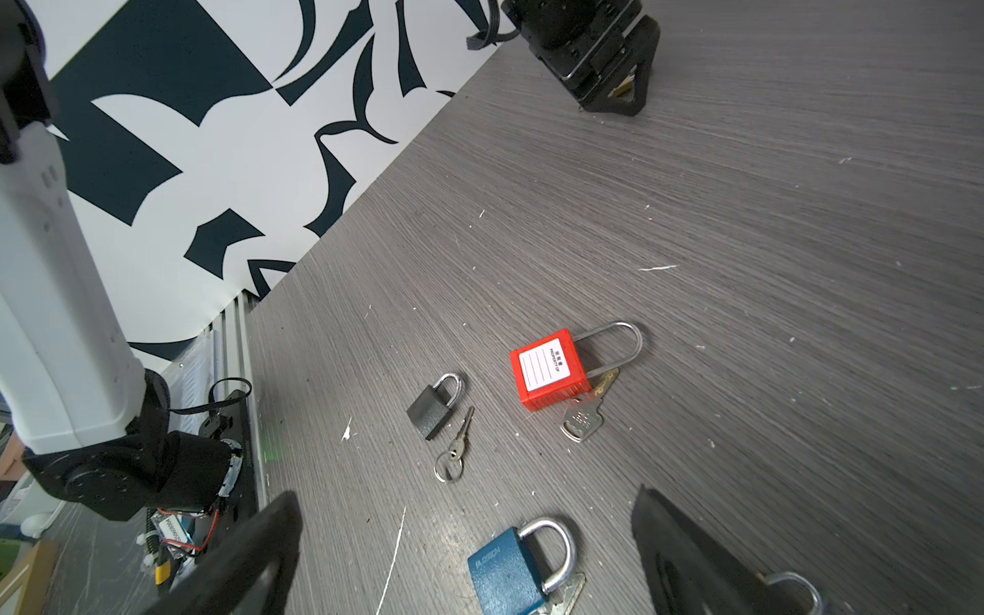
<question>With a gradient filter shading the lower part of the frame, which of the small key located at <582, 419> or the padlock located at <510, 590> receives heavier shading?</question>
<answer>The padlock.</answer>
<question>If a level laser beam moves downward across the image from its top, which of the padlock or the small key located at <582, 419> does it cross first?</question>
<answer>The small key.</answer>
